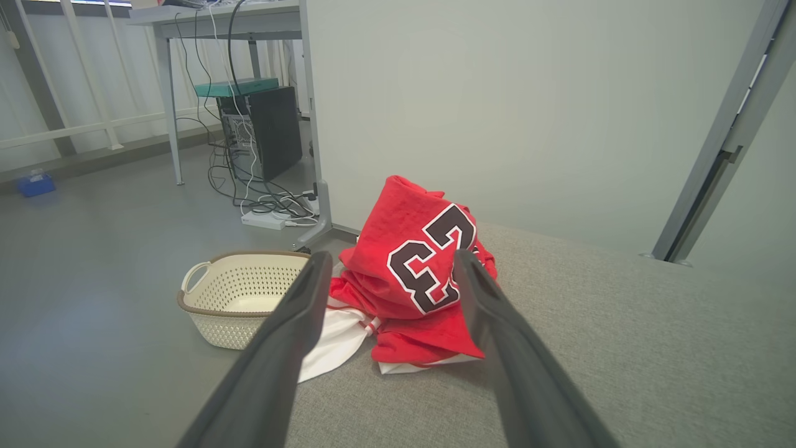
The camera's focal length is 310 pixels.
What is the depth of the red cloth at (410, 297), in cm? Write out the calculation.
True size: about 15.2 cm
Edges: (399, 362), (428, 192)
Size in pixels = sqrt((428 - 399)^2 + (362 - 192)^2) = 172 px
Distance from the camera = focal length * true size / size in pixels = 310 * 15.2 / 172 = 27.4 cm
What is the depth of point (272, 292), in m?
0.900
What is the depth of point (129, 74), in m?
2.019
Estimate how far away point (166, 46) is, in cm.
129.8
